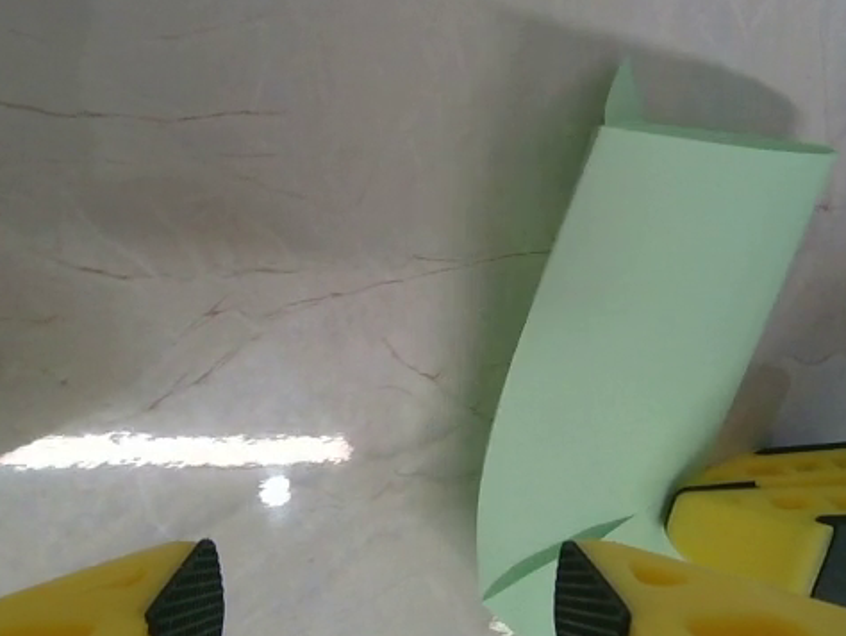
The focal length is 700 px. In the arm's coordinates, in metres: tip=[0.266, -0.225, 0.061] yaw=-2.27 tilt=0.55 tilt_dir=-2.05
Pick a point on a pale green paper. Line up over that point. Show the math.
Pale green paper: at (686, 220)
Where the gripper would land: (259, 432)
Gap right in the picture ≈ 0.099 m
Gap up in the picture ≈ 0.030 m
Picture right, in the arm's axes = (cos(yaw), sin(yaw)) = (cos(-2.27), sin(-2.27)) = (-0.644, -0.765)
Picture up, in the arm's axes = (-sin(yaw), cos(yaw)) = (0.765, -0.644)
Move = gap right * picture right + gap up * picture up = 0.099 * (-0.644, -0.765) + 0.030 * (0.765, -0.644) = (-0.041, -0.095) m
Goal = tip + move = (0.266, -0.225) + (-0.041, -0.095) = (0.225, -0.320) m
Distance to move = sqrt((-0.041)^2 + (-0.095)^2) = 0.103 m
Lined up before the move (within 0.02 m)? 0.103 >= 0.02, so no
